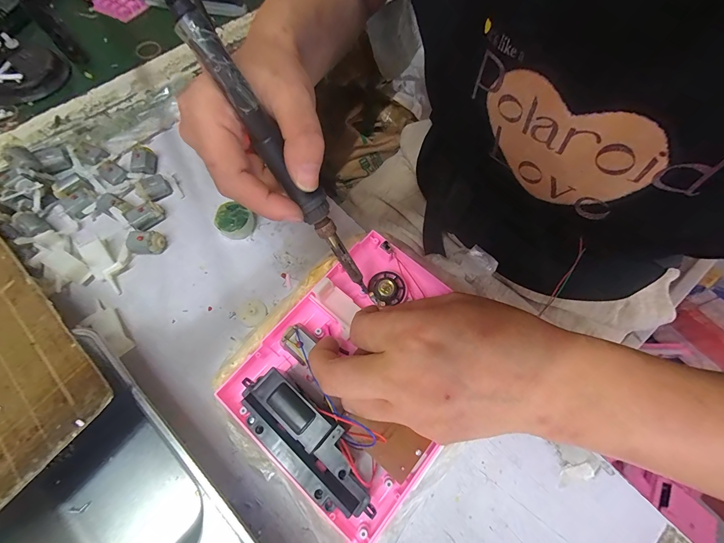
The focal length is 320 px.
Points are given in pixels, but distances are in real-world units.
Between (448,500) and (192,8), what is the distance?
0.323m

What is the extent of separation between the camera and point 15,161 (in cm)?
29.5

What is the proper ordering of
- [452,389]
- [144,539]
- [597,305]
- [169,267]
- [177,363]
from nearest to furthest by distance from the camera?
[452,389] < [144,539] < [177,363] < [169,267] < [597,305]

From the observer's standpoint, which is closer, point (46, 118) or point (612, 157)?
point (612, 157)

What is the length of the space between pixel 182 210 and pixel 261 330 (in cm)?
16.7

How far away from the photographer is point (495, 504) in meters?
0.228

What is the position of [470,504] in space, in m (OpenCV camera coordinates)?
(0.076, 0.163, 0.227)

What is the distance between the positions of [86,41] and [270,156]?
1.375 feet

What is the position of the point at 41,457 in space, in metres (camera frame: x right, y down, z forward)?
(-0.180, 0.105, 0.183)

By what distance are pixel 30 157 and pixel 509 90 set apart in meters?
0.411

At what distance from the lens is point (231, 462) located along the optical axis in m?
0.236

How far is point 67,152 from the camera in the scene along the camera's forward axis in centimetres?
32.9

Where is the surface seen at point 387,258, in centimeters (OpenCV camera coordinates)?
(2.0, -1.0, 25.9)

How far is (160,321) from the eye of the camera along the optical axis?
272 mm

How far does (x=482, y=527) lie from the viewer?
0.729 feet

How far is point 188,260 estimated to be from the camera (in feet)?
0.970

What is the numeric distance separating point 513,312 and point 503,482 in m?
0.142

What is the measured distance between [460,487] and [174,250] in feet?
1.004

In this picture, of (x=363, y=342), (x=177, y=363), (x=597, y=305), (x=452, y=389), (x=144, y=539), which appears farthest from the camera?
(x=597, y=305)

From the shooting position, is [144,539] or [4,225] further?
[4,225]

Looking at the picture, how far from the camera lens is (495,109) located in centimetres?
20.9

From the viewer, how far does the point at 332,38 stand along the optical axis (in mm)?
291
